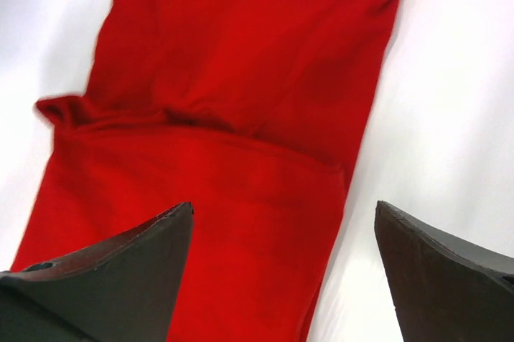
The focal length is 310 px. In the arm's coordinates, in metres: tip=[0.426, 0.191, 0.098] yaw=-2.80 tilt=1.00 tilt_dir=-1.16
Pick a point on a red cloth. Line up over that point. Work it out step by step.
Red cloth: at (216, 120)
Going straight down, the gripper lands at: (296, 208)
Gap right in the image: about -0.061 m
Gap up in the image: about 0.067 m
Image right, in the arm's axes = (cos(yaw), sin(yaw)) = (cos(-2.80), sin(-2.80)) = (-0.942, -0.335)
Image up, in the arm's axes = (-sin(yaw), cos(yaw)) = (0.335, -0.942)
Move = gap right * image right + gap up * image up = -0.061 * (-0.942, -0.335) + 0.067 * (0.335, -0.942) = (0.080, -0.043) m
New position = tip + move = (0.426, 0.191) + (0.080, -0.043) = (0.506, 0.148) m
Length of the move = sqrt(0.080^2 + (-0.043)^2) = 0.091 m
Lined up already (within 0.02 m)? 0.091 >= 0.02, so no
